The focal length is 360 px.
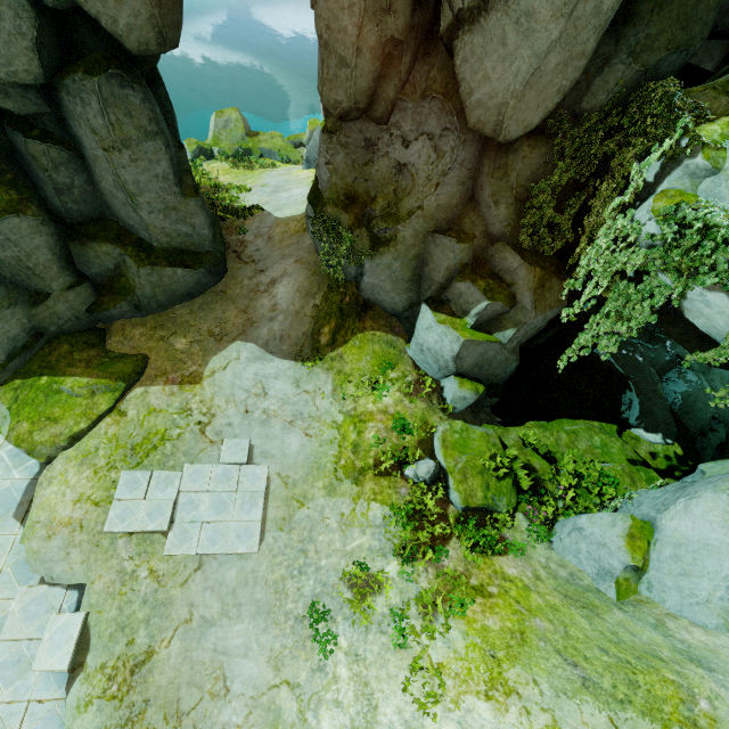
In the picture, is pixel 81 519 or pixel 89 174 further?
pixel 89 174

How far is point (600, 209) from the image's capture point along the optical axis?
8.66 m

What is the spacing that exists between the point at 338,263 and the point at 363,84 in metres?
4.67

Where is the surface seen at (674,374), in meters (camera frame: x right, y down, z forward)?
(13.85, 0.43, 16.27)

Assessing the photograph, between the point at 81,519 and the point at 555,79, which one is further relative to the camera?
the point at 81,519

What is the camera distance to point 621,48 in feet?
24.7

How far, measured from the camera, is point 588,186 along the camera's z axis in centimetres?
985

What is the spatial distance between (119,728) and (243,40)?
331ft

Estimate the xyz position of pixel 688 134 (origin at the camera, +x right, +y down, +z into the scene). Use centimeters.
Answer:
(638, -452, 718)

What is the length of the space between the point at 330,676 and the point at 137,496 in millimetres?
6743

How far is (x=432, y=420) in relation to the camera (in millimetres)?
11594

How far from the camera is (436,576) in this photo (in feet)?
30.9

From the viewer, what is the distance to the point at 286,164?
88.2 feet

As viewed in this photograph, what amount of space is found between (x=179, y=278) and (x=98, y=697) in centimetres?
1186

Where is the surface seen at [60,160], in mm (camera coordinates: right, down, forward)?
(-9122, -6144, 10953)

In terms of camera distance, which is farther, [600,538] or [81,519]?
[81,519]

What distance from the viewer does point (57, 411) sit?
11016mm

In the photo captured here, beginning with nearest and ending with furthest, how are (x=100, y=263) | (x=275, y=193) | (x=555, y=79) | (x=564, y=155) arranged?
(x=555, y=79)
(x=564, y=155)
(x=100, y=263)
(x=275, y=193)

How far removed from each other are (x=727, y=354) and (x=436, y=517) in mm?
7462

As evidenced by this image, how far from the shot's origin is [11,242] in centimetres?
1033

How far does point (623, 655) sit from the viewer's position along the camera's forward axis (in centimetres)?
638

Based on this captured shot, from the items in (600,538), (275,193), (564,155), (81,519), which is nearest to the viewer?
(600,538)

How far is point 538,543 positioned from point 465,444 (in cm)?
319
